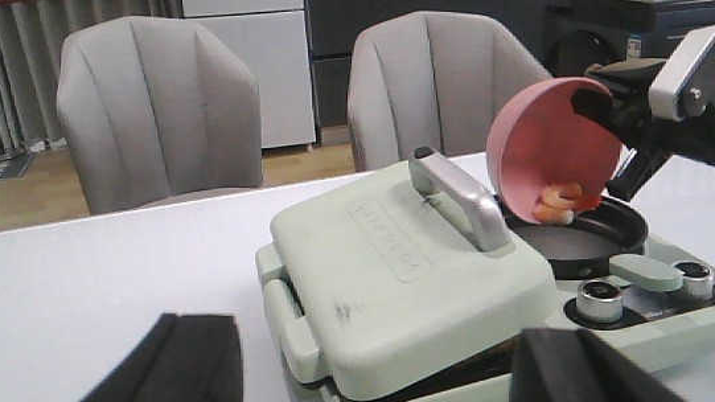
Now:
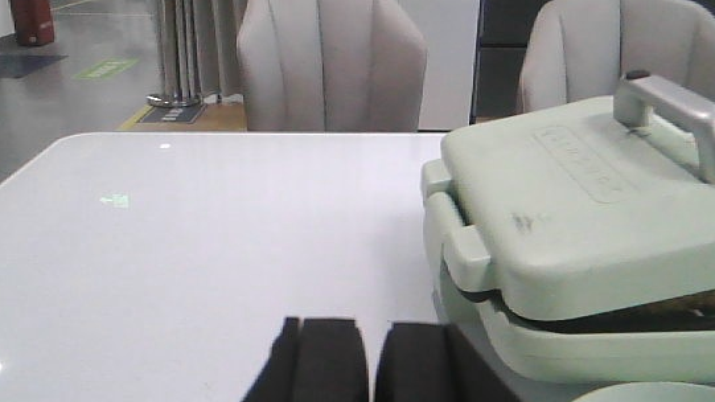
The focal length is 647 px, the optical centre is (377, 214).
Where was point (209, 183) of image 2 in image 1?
[48, 287]
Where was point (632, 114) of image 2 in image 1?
[425, 184]
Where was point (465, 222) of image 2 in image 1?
[299, 309]
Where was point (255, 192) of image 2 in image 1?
[99, 289]
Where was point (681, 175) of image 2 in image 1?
[463, 245]
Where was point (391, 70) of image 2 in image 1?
[226, 108]
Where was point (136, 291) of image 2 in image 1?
out of view
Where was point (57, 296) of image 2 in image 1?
out of view
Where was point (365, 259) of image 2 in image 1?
hidden
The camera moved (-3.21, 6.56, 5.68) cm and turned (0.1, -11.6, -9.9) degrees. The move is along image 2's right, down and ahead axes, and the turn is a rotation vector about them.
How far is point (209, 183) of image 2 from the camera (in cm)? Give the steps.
Match in image 1: (48, 287)
Lens distortion: small
Without the rotation = (48, 287) rotated by (-0.1, 11.6, 9.9) degrees = (192, 240)
Shift in y = 240 − 183 = 57 px
Pixels from centre = 240 − 214 = 26 px
Depth = (focal length × move down − pixels from centre × move ahead) / shift = (647 × 6.56 − 26 × 5.68) / 57 = (4244.32 − 147.68) / 57 = 4096.64 / 57 = 71.9 cm
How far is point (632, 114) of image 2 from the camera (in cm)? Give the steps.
Match in image 1: (425, 184)
Lens distortion: small
Without the rotation = (425, 184) rotated by (-0.1, 11.6, 9.9) degrees = (565, 205)
Shift in y = 205 − 114 = 91 px
Pixels from centre = 205 − 214 = -9 px
Depth = (focal length × move down − pixels from centre × move ahead) / shift = (647 × 6.56 − (-9) × 5.68) / 91 = (4244.32 − (-51.12)) / 91 = 4295.44 / 91 = 47.2 cm
